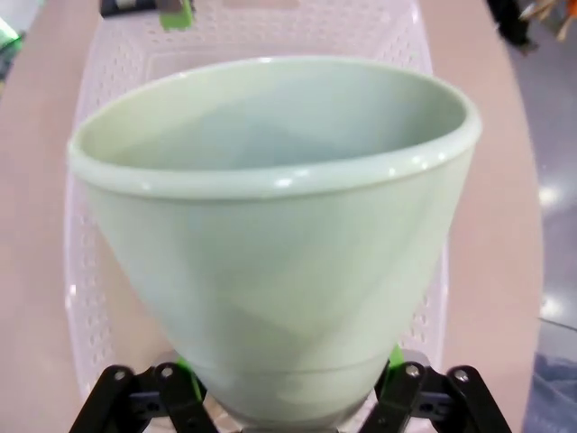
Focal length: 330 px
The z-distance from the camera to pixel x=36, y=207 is 227 mm.
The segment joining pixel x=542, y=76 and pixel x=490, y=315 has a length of 2056 mm.
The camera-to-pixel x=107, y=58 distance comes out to 169 mm.
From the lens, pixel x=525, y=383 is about 250 mm away.
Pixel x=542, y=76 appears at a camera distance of 1413 mm.
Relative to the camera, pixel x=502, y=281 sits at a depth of 260 mm.
